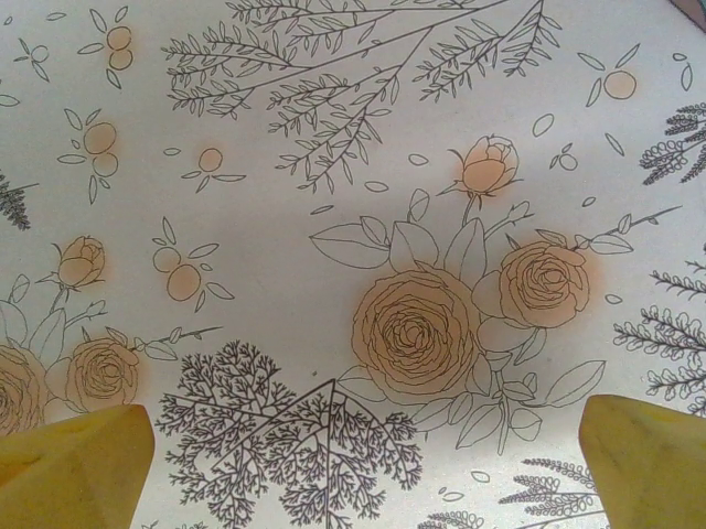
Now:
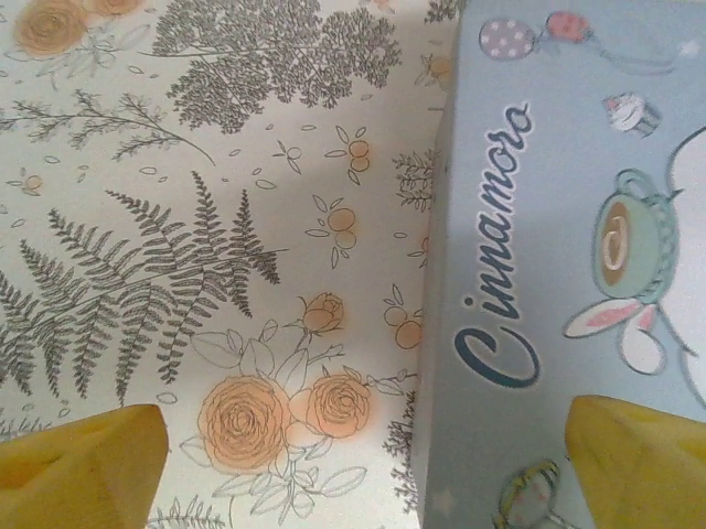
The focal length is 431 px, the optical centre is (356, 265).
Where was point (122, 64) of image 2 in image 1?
out of view
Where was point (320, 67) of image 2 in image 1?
out of view
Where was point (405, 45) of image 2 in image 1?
out of view
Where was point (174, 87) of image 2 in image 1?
out of view
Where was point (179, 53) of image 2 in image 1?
out of view
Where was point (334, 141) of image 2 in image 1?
[89, 31]
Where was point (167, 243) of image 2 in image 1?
out of view
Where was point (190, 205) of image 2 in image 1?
out of view
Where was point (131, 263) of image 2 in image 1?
out of view
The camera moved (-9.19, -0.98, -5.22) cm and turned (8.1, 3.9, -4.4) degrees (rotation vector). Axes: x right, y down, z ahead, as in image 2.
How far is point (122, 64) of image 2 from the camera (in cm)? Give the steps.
Same point in image 1: out of view, so can't triangulate
Depth ≈ 22.8 cm
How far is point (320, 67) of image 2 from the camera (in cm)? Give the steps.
Same point in image 1: out of view, so can't triangulate
Depth ≈ 22.2 cm
